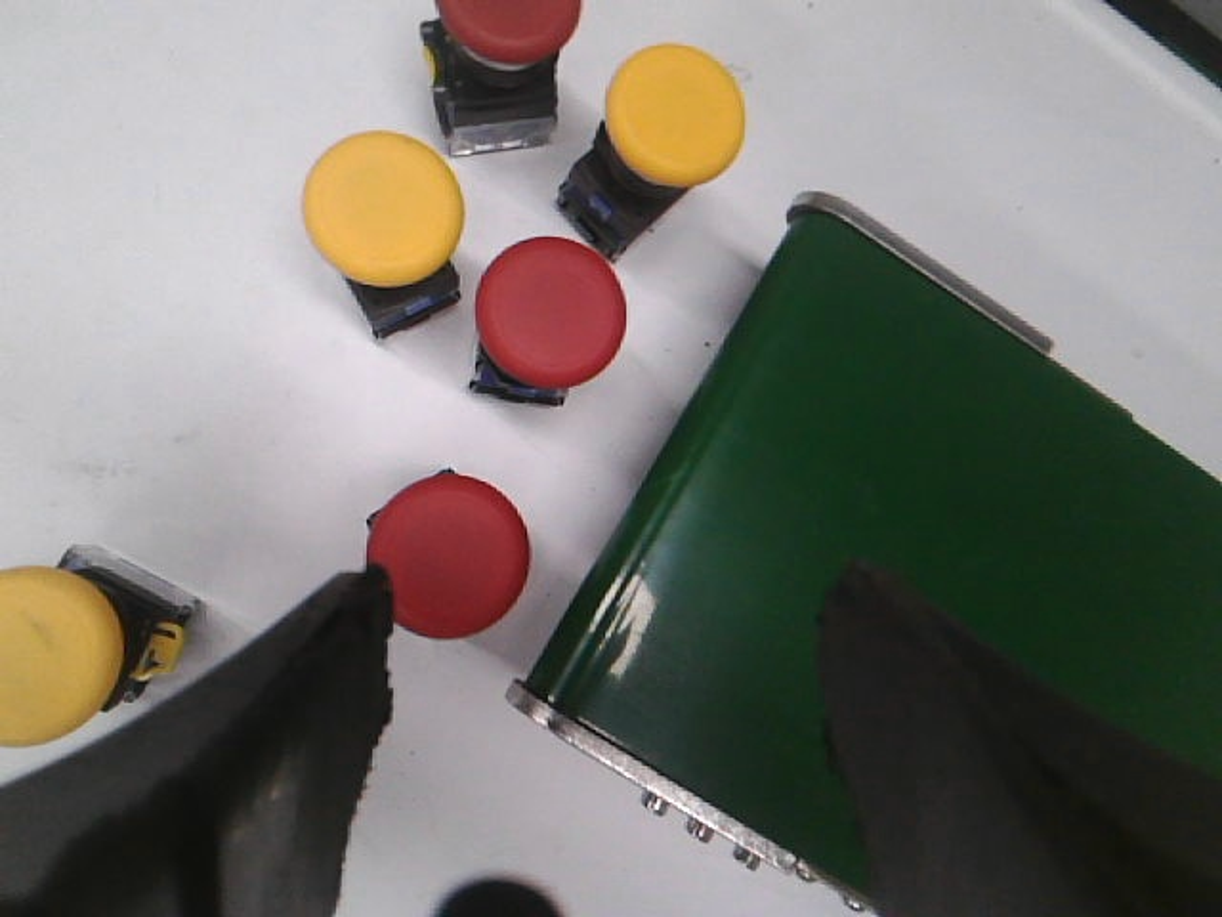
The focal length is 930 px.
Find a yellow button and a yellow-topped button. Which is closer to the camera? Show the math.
Yellow button: at (384, 199), depth ≈ 22.8 cm
Yellow-topped button: at (62, 631), depth ≈ 20.5 cm
Depths: 20.5 < 22.8
Closer to the camera: yellow-topped button
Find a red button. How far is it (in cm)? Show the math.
Location: (451, 549)
Edges: (417, 482), (486, 627)
Size in the image = √((486 − 417)² + (627 − 482)²) = 161 px
Real size ≈ 3.8 cm
Depth = focal length × real size ÷ size in the image = 930 × 3.8 ÷ 161 = 22.0 cm
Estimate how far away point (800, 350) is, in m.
0.251
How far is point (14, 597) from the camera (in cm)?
20.4
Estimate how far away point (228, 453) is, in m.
0.285
